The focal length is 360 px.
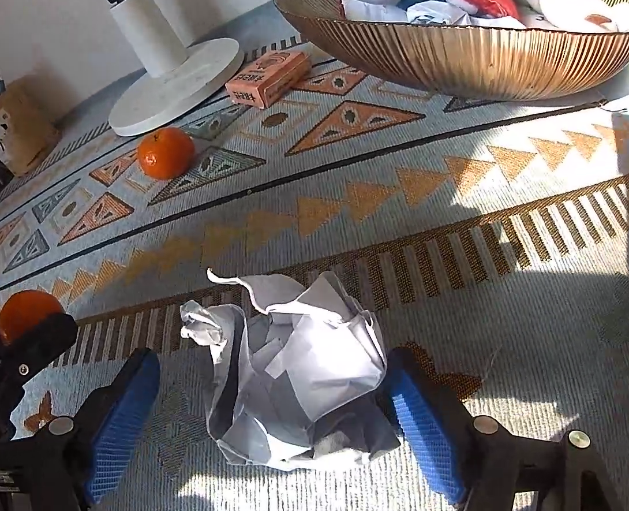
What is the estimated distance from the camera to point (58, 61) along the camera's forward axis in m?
0.336

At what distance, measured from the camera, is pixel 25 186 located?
1.151 feet

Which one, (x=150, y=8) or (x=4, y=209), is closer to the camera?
(x=150, y=8)

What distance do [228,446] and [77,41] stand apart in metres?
0.494

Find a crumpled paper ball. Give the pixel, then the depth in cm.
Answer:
(292, 375), 9.9 cm

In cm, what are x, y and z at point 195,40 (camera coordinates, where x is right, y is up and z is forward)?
(-13.9, 27.1, 36.9)

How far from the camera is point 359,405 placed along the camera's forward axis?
0.341ft

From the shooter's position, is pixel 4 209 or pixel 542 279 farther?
pixel 4 209

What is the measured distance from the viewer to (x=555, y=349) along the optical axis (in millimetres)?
107

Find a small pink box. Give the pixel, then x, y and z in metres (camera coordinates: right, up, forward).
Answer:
(269,78), at (-0.029, 0.128, 0.233)

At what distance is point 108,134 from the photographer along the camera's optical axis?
0.323 m

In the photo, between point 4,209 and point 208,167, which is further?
point 4,209

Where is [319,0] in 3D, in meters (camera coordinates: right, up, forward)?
(0.011, 0.203, 0.232)

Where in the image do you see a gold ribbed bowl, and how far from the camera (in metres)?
(465, 51), 0.118 metres

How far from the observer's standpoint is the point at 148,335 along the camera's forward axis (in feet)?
0.527

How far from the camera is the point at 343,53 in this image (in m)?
0.171

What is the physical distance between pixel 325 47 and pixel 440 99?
0.077m

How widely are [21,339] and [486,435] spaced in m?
0.176

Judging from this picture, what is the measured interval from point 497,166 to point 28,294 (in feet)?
0.805

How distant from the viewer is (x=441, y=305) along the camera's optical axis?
13.1cm
